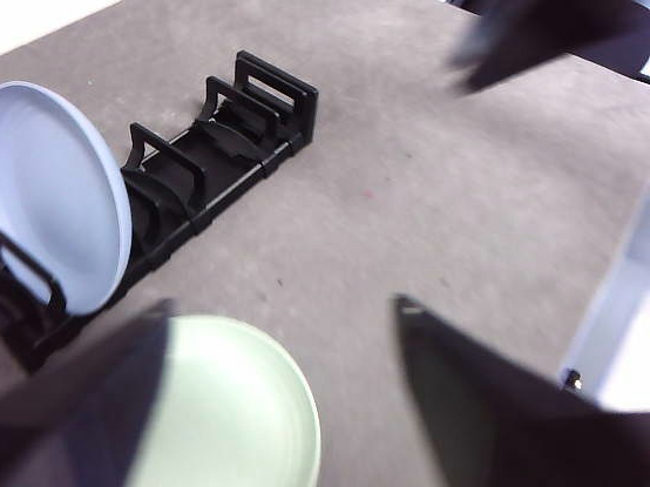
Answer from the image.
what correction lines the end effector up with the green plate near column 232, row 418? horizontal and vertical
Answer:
That's 4.1 cm left and 24.1 cm down.
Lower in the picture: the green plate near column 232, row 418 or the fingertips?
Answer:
In the picture, the green plate near column 232, row 418 appears lower than the fingertips.
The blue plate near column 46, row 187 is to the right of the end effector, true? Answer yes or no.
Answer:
no
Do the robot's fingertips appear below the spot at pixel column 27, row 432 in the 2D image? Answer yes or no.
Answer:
No.
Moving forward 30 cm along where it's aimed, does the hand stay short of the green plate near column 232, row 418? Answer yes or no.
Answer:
no
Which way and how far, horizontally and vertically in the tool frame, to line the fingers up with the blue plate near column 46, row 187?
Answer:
Move the gripper 20.7 cm left and 7.6 cm down.
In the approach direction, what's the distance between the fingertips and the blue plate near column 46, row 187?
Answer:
32.8 cm.
